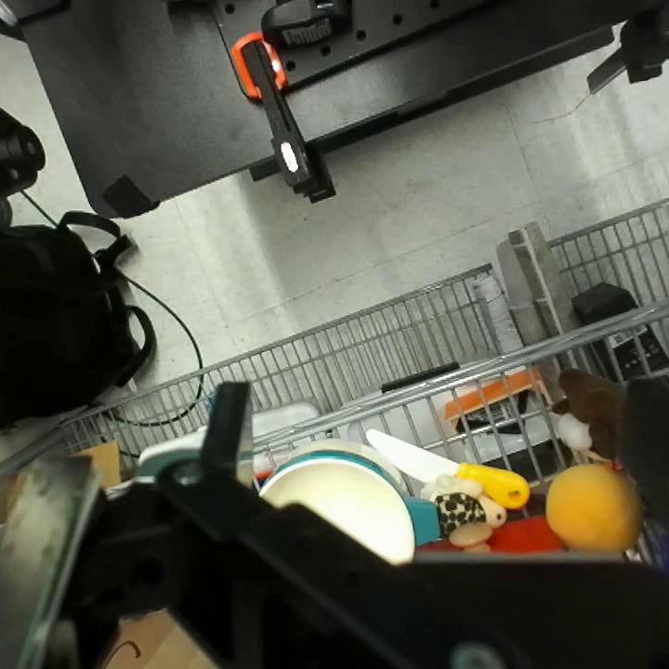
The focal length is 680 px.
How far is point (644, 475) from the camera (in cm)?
15.0
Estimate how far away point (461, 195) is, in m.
1.192
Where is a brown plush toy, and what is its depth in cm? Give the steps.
Position in the image: (589, 412)
Edges: (579, 454), (593, 375)
Size in the image = √((593 - 579)² + (454 - 375)²) = 80 px
Real size ≈ 5.8 cm
Distance = focal length × real size / size in the image = 680 × 5.8 / 80 = 49.3 cm
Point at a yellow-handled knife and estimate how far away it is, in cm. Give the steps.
Position in the image: (506, 486)
Edges: (375, 448), (529, 496)
Size in the image = √((529 - 375)² + (496 - 448)²) = 161 px
Real size ≈ 12.1 cm
Distance = focal length × real size / size in the image = 680 × 12.1 / 161 = 51.1 cm
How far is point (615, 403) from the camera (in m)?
0.480
